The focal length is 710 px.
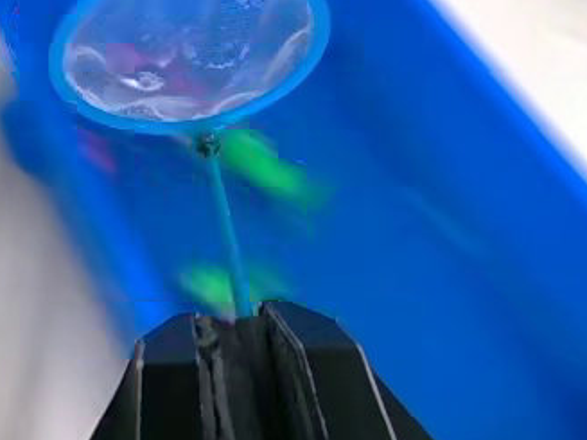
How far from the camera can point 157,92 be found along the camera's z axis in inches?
7.93

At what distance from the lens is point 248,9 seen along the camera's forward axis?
0.195m

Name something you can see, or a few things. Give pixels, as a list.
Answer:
- hoop (187,36)

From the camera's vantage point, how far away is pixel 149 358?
0.071m

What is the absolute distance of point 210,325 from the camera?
81mm

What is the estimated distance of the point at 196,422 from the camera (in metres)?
0.063

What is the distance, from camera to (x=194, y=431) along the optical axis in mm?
62

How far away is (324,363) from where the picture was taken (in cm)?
7.1
